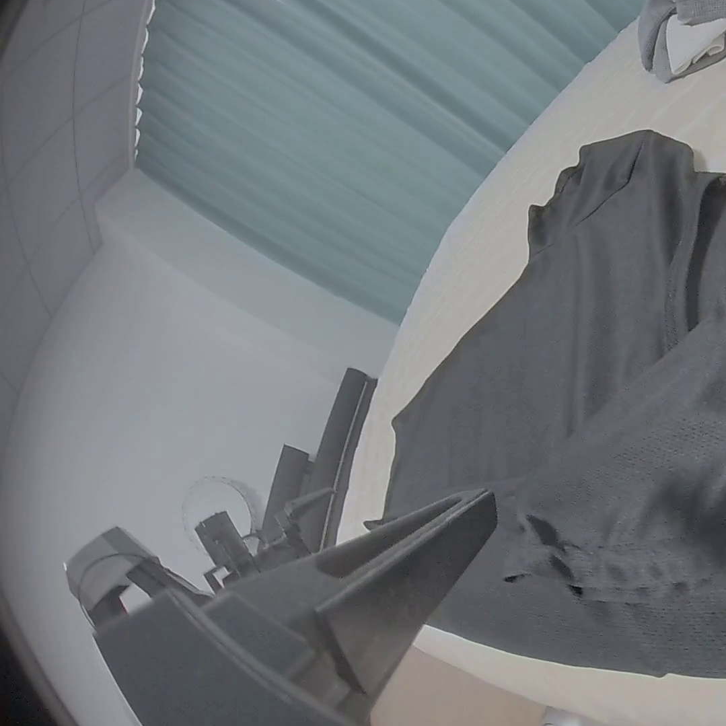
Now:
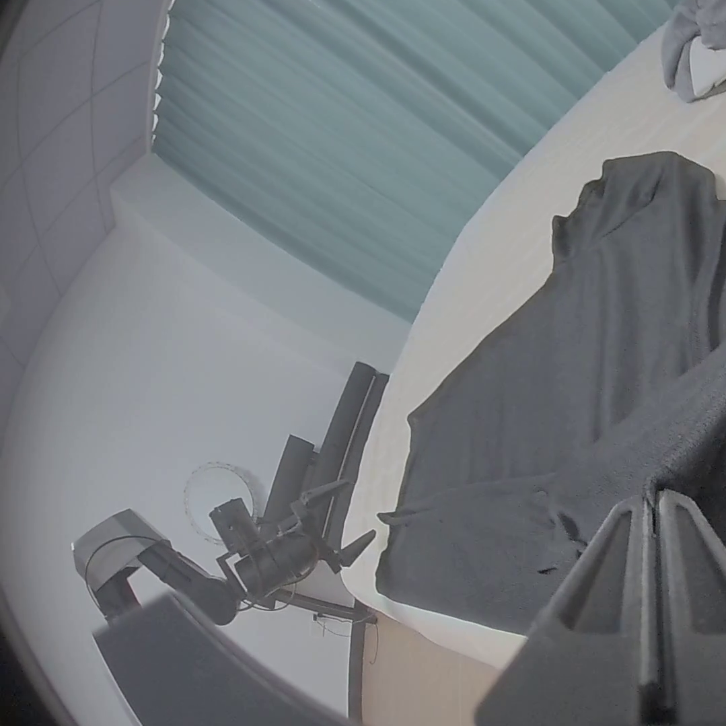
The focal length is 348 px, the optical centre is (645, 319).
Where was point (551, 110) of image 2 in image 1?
[534, 105]
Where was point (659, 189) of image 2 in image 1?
[635, 169]
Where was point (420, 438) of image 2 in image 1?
[403, 442]
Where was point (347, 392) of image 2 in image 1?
[339, 399]
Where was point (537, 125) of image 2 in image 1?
[520, 121]
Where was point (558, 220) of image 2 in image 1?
[534, 209]
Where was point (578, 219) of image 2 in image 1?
[555, 207]
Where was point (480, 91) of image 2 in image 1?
[461, 88]
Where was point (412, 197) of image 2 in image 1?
[397, 199]
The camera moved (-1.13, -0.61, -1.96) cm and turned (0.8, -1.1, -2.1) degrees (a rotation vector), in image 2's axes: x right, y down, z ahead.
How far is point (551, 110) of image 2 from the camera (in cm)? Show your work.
Same point in image 1: (534, 105)
Lens distortion: too large to triangulate
Depth by eye: about 142.8 cm
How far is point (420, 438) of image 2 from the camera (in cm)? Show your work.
Same point in image 1: (403, 442)
Lens distortion: too large to triangulate
Depth by eye: about 47.3 cm
